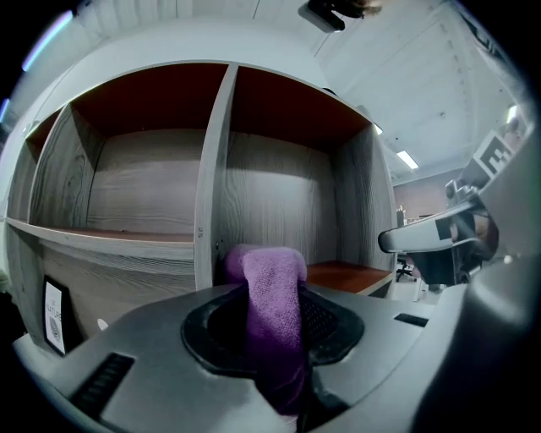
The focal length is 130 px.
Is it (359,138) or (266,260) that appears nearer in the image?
(266,260)

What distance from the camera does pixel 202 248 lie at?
7.6 cm

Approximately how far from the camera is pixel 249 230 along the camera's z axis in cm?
22.0

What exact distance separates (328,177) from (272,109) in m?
0.197

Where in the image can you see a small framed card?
[56, 314]

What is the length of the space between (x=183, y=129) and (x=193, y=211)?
171mm

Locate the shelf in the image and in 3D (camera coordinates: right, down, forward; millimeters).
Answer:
(279,212), at (18, -6, 241)

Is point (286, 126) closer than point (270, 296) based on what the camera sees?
No

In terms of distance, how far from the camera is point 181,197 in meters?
0.191

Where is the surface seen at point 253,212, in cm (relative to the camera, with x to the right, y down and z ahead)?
(-2.9, -0.5, 22.5)

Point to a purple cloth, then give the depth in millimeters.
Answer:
[270,312], 70 millimeters

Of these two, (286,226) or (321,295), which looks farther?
(286,226)

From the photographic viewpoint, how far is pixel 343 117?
0.176m

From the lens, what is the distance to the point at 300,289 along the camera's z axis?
0.269 feet

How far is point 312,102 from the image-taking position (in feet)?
0.515

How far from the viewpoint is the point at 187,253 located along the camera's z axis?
0.072 meters

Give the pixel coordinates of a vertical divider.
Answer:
[216,177]

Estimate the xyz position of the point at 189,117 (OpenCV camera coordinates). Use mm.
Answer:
(-146, -179, 176)

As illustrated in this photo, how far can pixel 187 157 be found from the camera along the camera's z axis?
198 mm

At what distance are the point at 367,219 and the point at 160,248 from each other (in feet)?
0.944

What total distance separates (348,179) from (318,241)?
0.150 metres
